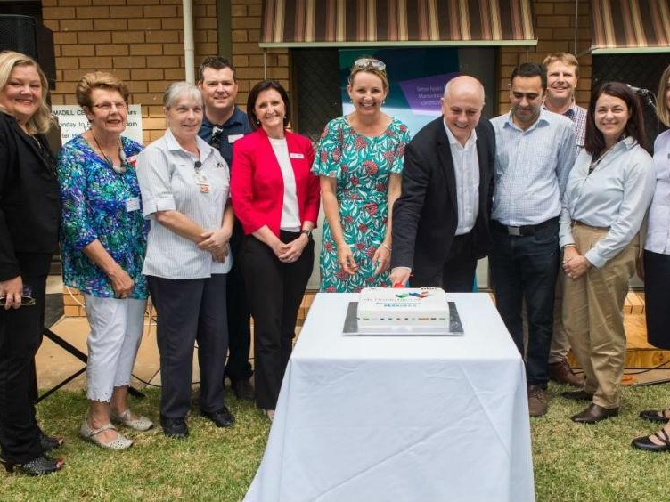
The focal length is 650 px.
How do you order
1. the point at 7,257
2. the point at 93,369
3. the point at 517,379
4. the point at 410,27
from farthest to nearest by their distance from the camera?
the point at 410,27 > the point at 93,369 > the point at 7,257 > the point at 517,379

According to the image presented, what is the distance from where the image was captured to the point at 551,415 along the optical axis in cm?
341

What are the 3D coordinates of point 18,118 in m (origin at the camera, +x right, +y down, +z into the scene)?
(-1.33, -0.56, 2.76)

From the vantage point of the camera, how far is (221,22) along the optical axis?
514cm

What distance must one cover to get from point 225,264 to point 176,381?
2.06ft

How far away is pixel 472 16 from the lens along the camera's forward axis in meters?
4.69

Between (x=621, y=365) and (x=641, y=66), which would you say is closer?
(x=621, y=365)

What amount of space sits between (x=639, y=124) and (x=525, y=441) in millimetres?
1844

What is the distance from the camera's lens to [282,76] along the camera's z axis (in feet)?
16.7

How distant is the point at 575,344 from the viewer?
134 inches

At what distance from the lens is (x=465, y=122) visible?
2.76m

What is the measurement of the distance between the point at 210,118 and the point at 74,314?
280 centimetres

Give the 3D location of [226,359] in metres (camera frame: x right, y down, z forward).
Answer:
(-0.64, 0.64, 3.88)

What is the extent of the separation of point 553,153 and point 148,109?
335cm

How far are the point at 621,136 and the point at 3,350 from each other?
294 centimetres

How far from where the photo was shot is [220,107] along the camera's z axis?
3442 mm

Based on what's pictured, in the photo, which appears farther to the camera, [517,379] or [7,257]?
[7,257]

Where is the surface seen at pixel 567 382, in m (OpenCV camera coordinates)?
(1.40, 0.79, 3.88)

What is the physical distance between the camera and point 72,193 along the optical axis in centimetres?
289

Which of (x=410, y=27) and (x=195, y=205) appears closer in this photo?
(x=195, y=205)

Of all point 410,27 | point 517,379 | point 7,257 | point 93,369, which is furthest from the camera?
point 410,27

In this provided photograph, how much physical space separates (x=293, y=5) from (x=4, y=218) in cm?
290

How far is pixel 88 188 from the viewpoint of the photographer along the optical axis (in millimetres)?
2935
